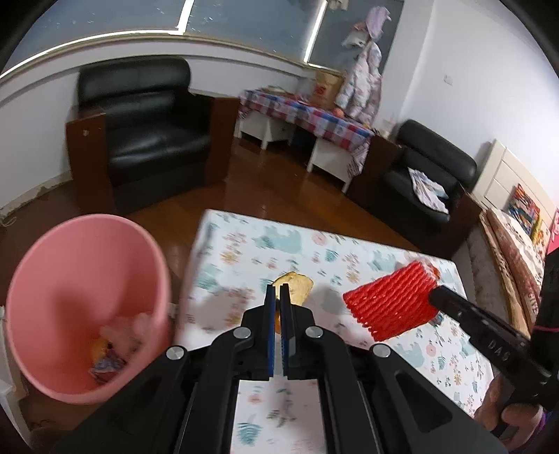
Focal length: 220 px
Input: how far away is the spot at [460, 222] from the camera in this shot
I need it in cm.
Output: 102.6 cm
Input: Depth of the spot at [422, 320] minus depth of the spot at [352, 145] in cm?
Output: -124.3 cm
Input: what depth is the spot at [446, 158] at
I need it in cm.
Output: 131.6 cm
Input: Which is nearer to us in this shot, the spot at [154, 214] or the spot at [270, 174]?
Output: the spot at [154, 214]
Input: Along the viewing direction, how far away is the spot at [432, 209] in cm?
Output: 111.8 cm
